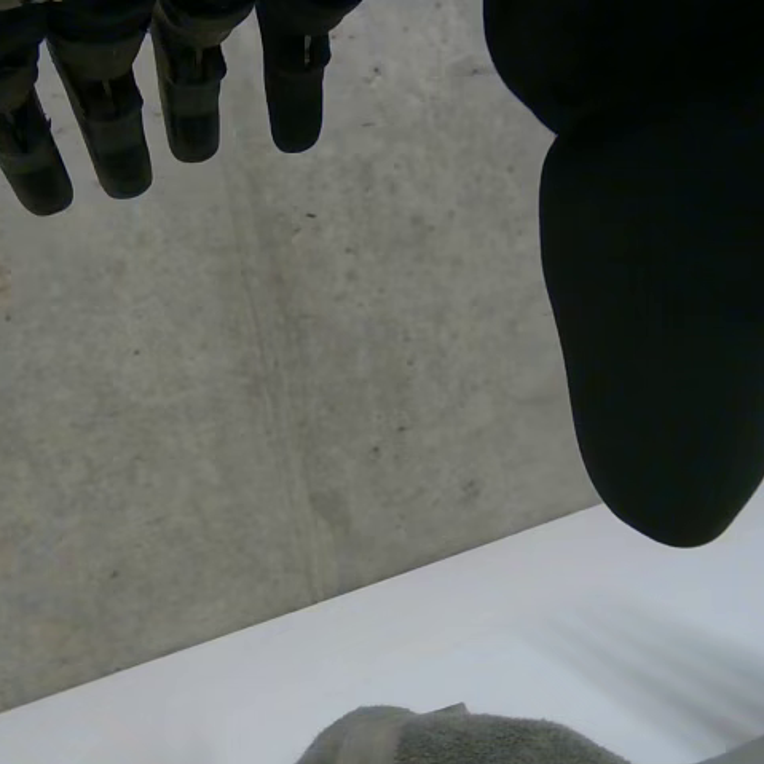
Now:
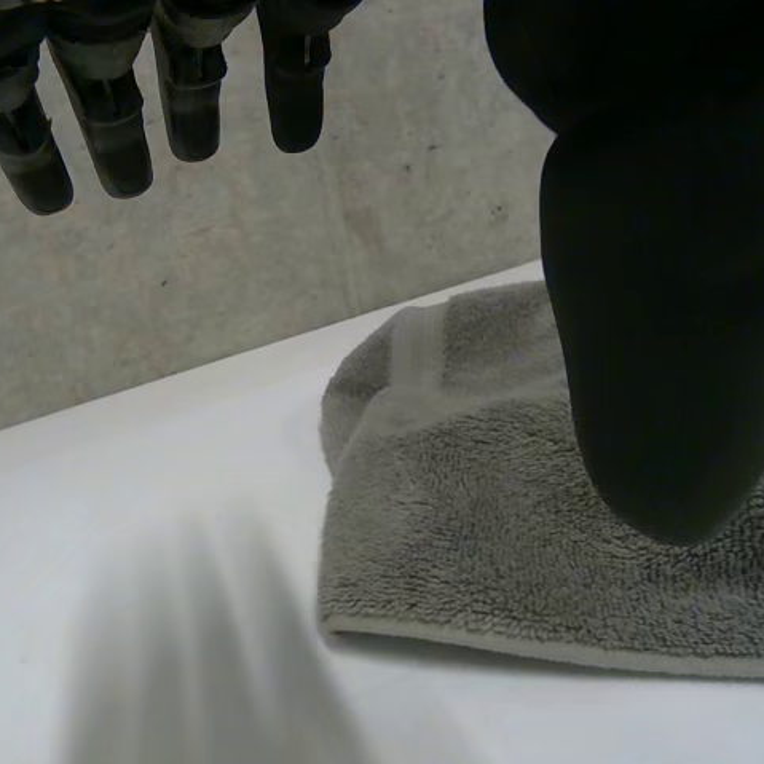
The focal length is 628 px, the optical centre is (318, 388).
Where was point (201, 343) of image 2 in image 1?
[150, 636]
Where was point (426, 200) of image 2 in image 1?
[395, 480]
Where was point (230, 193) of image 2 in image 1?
[191, 481]
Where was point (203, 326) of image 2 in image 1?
[153, 617]
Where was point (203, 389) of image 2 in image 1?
[142, 716]
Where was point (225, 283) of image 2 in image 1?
[180, 571]
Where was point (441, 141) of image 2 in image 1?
[410, 422]
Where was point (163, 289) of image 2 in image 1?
[113, 580]
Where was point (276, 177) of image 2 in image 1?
[240, 464]
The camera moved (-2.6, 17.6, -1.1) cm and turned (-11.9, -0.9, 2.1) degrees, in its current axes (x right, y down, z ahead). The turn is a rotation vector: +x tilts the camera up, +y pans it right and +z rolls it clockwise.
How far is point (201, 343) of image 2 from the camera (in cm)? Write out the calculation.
Match in image 1: (150, 636)
Lens distortion: small
Without the rotation = (150, 636) rotated by (11.9, 0.9, -2.1) degrees = (176, 499)
Disparity in y = 499 - 343 = 156 px
Pixels from centre = 499 - 388 = 111 px
Depth = (focal length * move down - pixels from centre * move ahead) / disparity = (628 * 17.6 - 111 * (-1.1)) / 156 = (11052.8 - (-122.1)) / 156 = 11174.9 / 156 = 71.6 cm
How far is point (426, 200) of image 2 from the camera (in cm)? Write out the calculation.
Match in image 1: (395, 480)
Lens distortion: small
Without the rotation = (395, 480) rotated by (11.9, 0.9, -2.1) degrees = (405, 346)
Disparity in y = 346 - 200 = 146 px
Pixels from centre = 346 - 388 = -42 px
Depth = (focal length * move down - pixels from centre * move ahead) / disparity = (628 * 17.6 - (-42) * (-1.1)) / 146 = (11052.8 - 46.2) / 146 = 11006.6 / 146 = 75.4 cm
